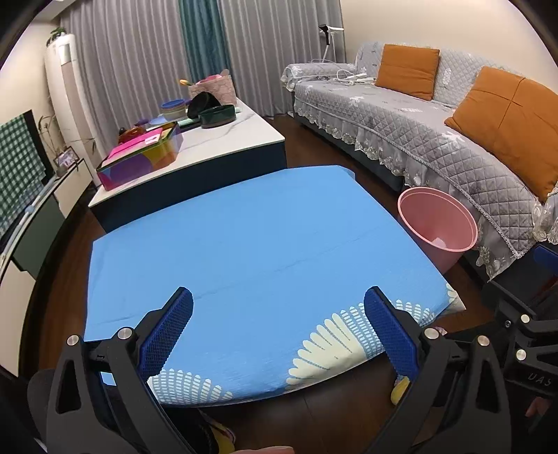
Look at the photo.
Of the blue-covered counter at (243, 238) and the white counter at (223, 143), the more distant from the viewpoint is the white counter.
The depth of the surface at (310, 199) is 0.476 m.
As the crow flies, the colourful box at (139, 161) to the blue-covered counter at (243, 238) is 0.354 m.
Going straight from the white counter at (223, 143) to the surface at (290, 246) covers 0.360 m.
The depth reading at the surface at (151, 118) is 1.740 m.
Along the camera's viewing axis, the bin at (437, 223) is 0.548 m out.
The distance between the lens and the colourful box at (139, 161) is 0.452 m.
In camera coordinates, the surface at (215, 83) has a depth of 0.798 m.
